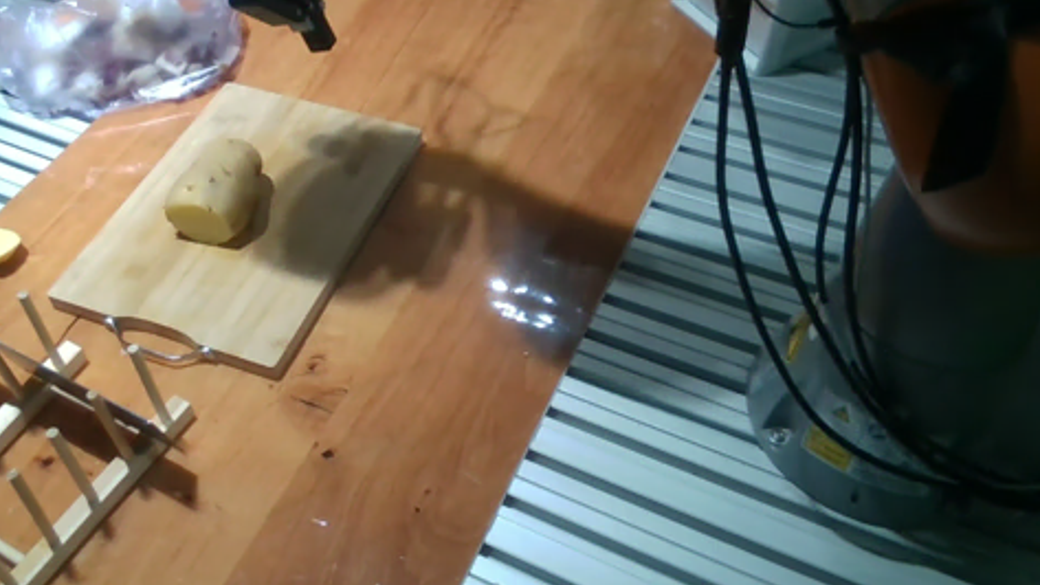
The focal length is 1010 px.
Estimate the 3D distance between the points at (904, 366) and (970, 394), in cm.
4.5
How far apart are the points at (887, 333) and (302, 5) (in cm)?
49.3
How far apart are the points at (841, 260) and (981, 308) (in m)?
0.094
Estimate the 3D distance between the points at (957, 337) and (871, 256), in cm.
7.4
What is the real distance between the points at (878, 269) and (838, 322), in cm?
4.7
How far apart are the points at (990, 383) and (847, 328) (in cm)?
9.2
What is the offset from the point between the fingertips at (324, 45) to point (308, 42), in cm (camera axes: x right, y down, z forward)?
-1.0, 0.2, -1.8
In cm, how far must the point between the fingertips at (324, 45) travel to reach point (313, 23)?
3.2
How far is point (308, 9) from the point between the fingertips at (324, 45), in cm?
4.5
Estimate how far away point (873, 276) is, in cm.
67.8
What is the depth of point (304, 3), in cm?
80.3
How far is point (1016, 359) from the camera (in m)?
0.647
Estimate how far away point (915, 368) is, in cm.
66.1
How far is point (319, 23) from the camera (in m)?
0.835
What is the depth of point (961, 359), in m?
0.648
